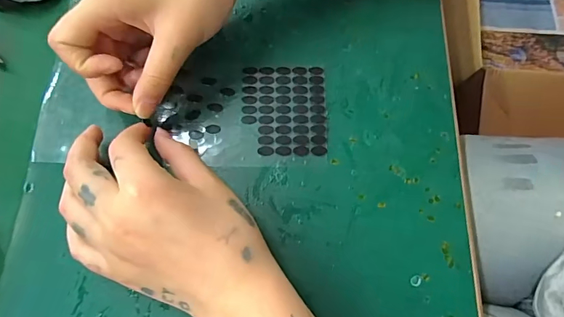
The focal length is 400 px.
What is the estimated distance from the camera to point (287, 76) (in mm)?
303

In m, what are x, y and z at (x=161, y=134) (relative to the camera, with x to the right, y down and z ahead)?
(-0.080, -0.016, 0.268)

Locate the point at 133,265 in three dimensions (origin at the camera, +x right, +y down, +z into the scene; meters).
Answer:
(-0.081, 0.058, 0.220)

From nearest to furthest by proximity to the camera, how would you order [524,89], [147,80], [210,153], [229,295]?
[229,295] < [147,80] < [210,153] < [524,89]

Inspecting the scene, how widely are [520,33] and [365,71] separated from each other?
72.0cm

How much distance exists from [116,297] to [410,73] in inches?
10.01

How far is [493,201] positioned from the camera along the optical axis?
1.143 ft

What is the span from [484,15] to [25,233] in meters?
0.92

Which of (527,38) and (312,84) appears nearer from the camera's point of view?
(312,84)

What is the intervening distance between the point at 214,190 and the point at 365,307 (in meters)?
0.12

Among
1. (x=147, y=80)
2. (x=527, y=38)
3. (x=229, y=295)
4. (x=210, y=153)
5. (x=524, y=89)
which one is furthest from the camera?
(x=527, y=38)

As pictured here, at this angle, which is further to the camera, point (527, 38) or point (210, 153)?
point (527, 38)

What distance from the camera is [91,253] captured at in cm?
23.2

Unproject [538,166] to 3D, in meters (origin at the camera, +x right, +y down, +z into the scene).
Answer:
(0.236, 0.008, 0.373)

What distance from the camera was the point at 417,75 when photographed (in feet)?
0.99

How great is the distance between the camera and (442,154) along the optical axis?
28.3 cm

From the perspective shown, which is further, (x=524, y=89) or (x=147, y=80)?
(x=524, y=89)

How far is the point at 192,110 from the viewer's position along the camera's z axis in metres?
0.30

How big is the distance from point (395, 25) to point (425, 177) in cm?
12.5

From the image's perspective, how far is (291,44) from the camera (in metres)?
0.31

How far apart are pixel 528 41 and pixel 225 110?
805mm

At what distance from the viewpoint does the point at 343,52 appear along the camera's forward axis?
0.31 metres

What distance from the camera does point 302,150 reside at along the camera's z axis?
282mm
